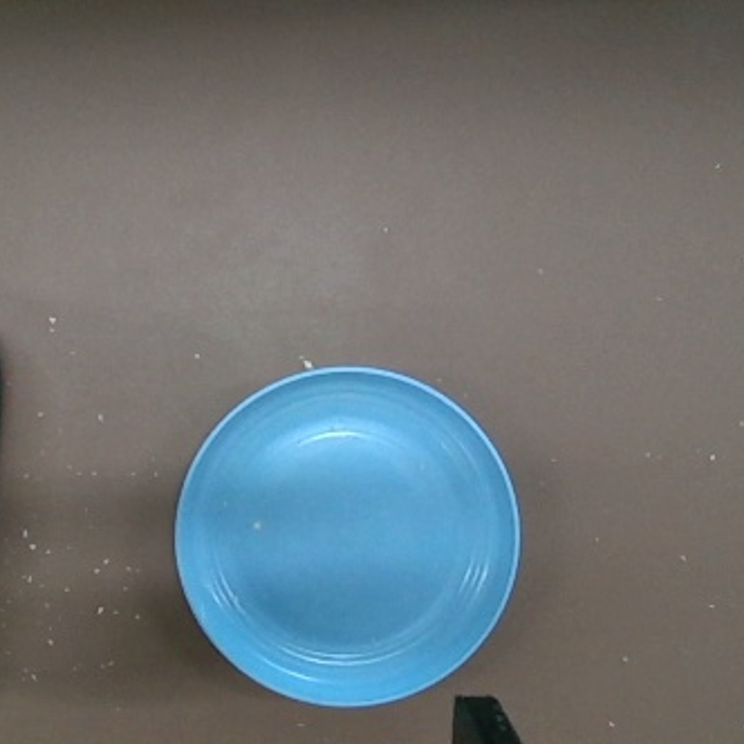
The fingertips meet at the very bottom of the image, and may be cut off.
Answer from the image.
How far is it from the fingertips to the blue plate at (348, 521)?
About 0.361 m.
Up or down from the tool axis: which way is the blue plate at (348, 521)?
Down.
